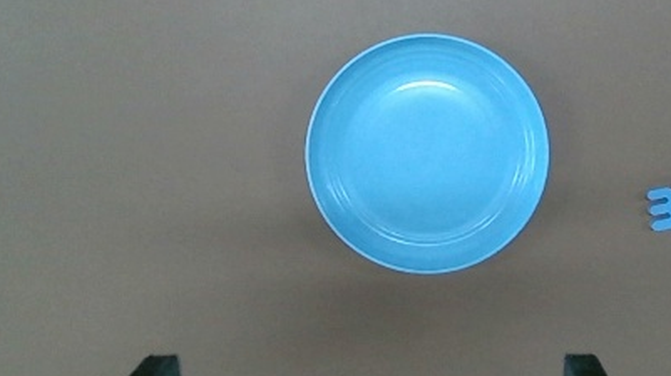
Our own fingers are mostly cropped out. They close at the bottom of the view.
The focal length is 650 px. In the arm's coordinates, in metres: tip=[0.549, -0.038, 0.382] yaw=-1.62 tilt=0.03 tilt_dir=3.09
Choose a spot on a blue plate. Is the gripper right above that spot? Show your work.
Blue plate: at (429, 154)
Going straight down, the gripper lands at: (403, 143)
Offset right in the image ≈ 0.022 m
Offset up in the image ≈ -0.010 m
Image right, in the arm's axes = (cos(yaw), sin(yaw)) = (cos(-1.62), sin(-1.62)) = (-0.049, -0.999)
Image up, in the arm's axes = (-sin(yaw), cos(yaw)) = (0.999, -0.049)
Move = offset right · image right + offset up · image up = 0.022 · (-0.049, -0.999) + (-0.010) · (0.999, -0.049) = (-0.011, -0.021) m
Target = tip + move = (0.549, -0.038) + (-0.011, -0.021) = (0.538, -0.059) m
Distance to move = √((-0.011)² + (-0.021)²) = 0.024 m
Lined up (within 0.02 m)? 0.024 ≥ 0.02, so no
